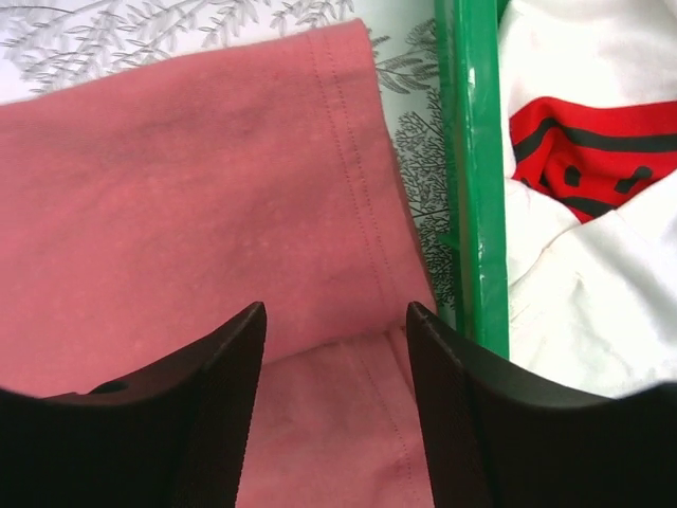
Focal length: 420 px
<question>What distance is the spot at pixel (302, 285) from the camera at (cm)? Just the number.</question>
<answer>19.0</answer>
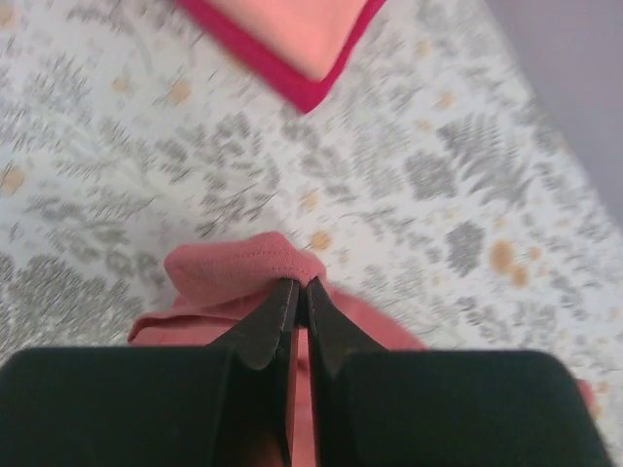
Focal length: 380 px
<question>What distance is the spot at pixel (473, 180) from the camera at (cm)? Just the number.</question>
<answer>42.2</answer>
